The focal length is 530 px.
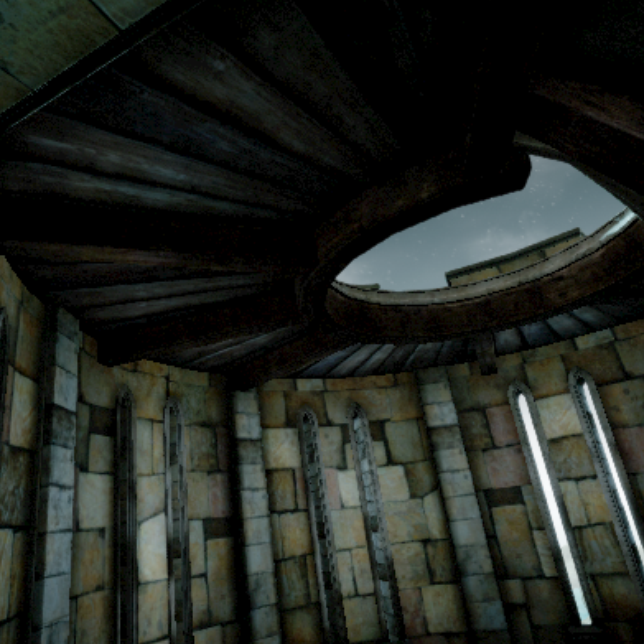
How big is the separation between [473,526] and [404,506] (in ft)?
3.48

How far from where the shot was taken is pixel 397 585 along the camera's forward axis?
8295 mm

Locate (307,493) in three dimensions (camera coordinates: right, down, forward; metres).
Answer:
(-0.27, 2.66, 8.29)

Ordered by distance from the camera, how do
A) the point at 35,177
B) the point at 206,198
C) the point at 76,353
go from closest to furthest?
the point at 35,177
the point at 206,198
the point at 76,353

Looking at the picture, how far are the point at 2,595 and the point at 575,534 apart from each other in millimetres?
7631

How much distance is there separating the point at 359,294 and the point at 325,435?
319 cm

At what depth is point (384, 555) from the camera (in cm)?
842

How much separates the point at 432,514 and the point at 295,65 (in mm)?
7619

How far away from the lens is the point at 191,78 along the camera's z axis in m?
2.78

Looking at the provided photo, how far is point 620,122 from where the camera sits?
113 inches

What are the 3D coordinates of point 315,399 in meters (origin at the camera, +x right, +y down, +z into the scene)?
(-0.15, 1.30, 9.01)

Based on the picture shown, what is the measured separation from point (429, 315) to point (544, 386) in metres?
3.23

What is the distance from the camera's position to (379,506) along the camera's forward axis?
28.3ft

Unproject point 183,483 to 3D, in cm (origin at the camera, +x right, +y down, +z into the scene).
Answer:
(-186, 214, 690)

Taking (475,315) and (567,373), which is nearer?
(475,315)

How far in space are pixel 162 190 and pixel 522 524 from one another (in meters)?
7.59

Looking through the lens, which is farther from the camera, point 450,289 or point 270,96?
point 450,289

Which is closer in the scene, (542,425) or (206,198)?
(206,198)

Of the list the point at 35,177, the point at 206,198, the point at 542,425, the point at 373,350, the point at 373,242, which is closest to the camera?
the point at 35,177

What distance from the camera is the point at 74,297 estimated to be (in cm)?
495

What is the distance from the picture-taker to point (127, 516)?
598 centimetres

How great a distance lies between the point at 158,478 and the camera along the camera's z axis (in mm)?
6600

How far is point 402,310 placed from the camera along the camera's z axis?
680 centimetres
